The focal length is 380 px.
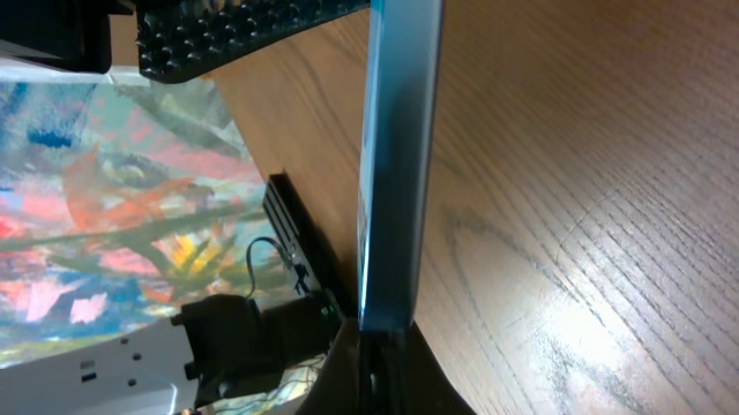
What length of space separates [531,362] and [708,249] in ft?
0.396

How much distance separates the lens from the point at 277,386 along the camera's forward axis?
1.162ft

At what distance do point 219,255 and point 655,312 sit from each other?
1184 mm

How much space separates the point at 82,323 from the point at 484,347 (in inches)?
49.95

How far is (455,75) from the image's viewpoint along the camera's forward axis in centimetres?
25.2

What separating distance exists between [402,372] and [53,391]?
30.4 centimetres

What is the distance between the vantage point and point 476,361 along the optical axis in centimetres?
27.6

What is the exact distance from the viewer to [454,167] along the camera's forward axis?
26.6 centimetres

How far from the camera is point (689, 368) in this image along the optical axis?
170 millimetres

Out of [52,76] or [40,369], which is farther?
[52,76]

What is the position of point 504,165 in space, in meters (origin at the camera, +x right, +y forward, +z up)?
(0.086, 0.232, 0.025)

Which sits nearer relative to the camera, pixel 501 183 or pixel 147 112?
pixel 501 183

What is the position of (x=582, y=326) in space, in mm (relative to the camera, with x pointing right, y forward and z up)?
(121, 208, -68)

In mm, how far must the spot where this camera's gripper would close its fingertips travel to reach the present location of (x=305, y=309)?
298

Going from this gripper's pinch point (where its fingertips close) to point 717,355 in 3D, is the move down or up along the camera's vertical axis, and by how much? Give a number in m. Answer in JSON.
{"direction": "down", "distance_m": 0.030}

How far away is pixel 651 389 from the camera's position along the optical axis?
0.184 metres

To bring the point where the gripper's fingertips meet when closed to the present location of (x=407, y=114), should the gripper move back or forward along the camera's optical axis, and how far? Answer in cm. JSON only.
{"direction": "back", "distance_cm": 3.2}

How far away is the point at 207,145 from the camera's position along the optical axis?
86.8 centimetres

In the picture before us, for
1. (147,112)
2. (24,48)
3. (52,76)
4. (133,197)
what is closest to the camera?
(24,48)

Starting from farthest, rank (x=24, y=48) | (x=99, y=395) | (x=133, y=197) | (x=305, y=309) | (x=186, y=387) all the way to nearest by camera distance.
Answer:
(x=133, y=197) → (x=305, y=309) → (x=186, y=387) → (x=99, y=395) → (x=24, y=48)

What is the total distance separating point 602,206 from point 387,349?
16.7 centimetres

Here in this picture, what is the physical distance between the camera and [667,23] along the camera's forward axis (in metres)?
0.158

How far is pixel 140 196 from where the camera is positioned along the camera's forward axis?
34.61 inches

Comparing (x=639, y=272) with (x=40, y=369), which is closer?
(x=639, y=272)

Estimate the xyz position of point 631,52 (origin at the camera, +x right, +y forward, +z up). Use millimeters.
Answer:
(122, 170, 71)

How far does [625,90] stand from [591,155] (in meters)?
0.033

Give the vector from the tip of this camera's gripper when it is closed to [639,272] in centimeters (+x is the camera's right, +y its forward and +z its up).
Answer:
(13.3, 8.6, 0.2)
